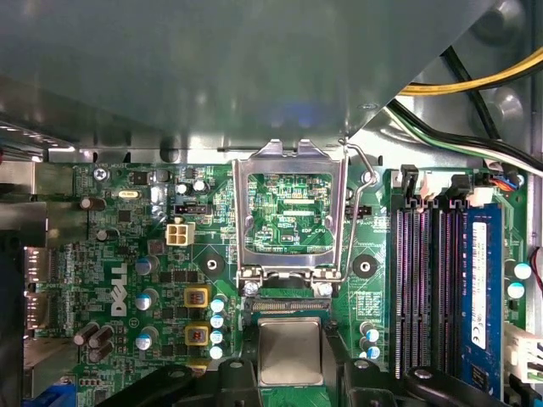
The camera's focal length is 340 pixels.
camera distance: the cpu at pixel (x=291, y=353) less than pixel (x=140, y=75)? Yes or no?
no
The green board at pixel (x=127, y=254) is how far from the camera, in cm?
Maybe 16.5 centimetres.
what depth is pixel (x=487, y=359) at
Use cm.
13.8 centimetres.
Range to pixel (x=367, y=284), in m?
Close to 0.164 metres.
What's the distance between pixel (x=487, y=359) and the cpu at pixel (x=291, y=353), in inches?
roughly 3.3 inches
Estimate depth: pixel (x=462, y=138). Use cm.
It's about 16.1 centimetres away.
